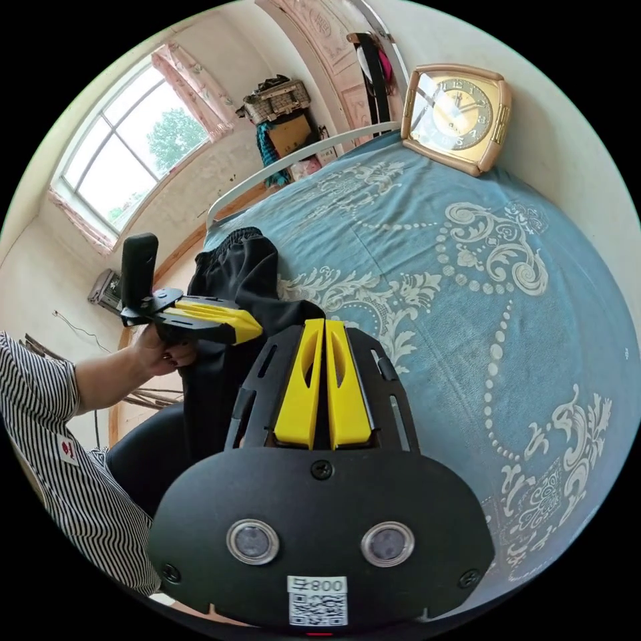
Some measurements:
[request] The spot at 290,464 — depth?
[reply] Maybe 4.6 cm.
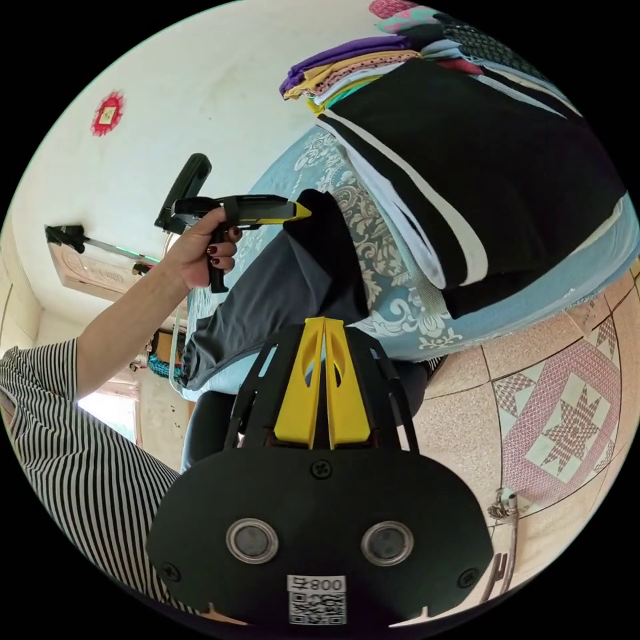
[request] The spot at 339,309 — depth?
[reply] Maybe 30.7 cm.
